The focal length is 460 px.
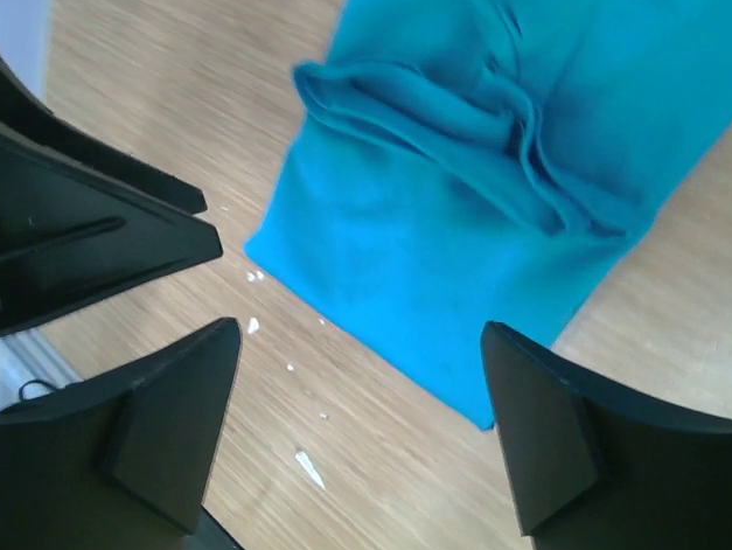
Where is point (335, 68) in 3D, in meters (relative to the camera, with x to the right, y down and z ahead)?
(-0.017, -0.113, 0.249)

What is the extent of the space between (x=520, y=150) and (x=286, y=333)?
0.224 metres

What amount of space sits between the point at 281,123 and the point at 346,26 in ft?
0.270

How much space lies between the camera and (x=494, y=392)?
5.28 inches

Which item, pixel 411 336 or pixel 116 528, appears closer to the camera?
pixel 116 528

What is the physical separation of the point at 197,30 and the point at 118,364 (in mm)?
346

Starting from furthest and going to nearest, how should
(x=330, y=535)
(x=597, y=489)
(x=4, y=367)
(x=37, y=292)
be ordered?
1. (x=4, y=367)
2. (x=330, y=535)
3. (x=37, y=292)
4. (x=597, y=489)

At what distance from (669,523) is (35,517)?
0.087 m

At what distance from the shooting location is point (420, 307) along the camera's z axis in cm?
26.7

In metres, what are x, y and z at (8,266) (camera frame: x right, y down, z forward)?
(-0.114, -0.003, 0.144)

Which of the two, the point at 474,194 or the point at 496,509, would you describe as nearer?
the point at 474,194

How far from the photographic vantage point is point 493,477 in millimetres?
293

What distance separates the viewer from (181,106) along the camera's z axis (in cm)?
37.1

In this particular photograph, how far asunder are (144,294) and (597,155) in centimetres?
40.3

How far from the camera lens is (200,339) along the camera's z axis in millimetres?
117

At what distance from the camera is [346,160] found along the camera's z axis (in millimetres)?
281

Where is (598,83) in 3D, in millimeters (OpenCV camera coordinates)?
(108, -89, 210)

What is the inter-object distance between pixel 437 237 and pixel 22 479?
0.724 feet

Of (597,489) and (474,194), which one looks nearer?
(597,489)

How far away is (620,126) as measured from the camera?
0.212 metres

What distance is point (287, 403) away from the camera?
1.221 feet

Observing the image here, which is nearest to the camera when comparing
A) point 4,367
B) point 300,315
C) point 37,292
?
point 37,292

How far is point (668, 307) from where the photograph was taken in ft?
0.747
